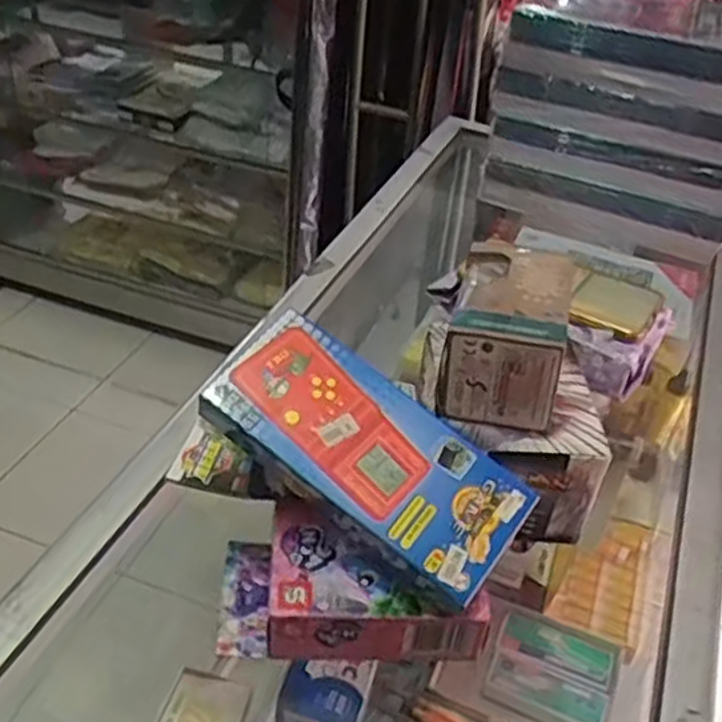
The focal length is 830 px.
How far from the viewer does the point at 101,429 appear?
6.801ft

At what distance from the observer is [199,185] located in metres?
2.104

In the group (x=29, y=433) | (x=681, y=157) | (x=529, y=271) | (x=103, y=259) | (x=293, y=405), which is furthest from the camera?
(x=103, y=259)

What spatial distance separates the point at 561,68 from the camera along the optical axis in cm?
78.2

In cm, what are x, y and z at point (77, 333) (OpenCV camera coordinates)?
(-80.4, -7.7, 237.8)

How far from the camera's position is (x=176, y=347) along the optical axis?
2.215 meters

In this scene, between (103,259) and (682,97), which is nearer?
(682,97)

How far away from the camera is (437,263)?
3.940 ft

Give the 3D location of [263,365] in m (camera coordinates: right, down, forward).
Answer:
(-0.053, 0.003, 0.453)

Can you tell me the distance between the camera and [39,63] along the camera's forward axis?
84.69 inches

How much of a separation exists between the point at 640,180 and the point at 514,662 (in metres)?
0.468

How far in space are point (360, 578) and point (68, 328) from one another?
2.124 meters

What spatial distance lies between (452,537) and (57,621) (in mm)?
382

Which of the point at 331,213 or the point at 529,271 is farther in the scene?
the point at 331,213

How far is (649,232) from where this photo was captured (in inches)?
32.53

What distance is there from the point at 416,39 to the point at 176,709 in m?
1.146

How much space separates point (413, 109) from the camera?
1.491 m

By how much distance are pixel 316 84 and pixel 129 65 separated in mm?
985

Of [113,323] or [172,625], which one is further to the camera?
[113,323]

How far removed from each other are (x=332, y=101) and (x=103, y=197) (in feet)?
3.199

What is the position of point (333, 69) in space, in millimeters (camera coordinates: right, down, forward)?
(-47, -500, 1442)

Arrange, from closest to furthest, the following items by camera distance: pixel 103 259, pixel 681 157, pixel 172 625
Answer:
pixel 172 625 → pixel 681 157 → pixel 103 259

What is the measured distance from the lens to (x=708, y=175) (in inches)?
31.03
